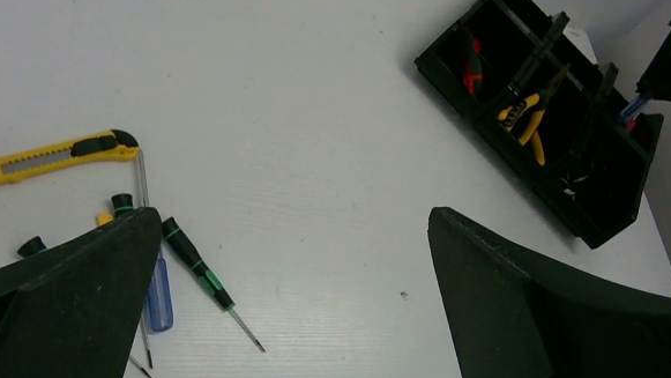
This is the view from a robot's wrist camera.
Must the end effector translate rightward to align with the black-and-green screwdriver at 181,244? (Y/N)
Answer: N
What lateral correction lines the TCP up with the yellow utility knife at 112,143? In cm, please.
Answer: left: 17.2
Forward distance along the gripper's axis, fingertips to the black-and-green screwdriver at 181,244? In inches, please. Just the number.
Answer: 4.5
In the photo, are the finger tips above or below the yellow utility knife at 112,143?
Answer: below
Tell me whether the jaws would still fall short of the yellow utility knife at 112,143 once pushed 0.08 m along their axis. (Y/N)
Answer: Y
